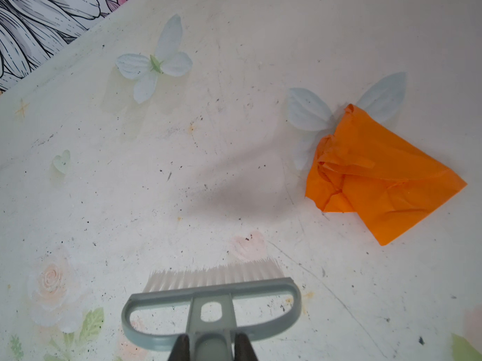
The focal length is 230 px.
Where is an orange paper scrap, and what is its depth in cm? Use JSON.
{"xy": [373, 177], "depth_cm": 20.2}
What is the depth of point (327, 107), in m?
0.23
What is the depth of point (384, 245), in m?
0.19
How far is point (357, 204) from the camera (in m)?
0.20
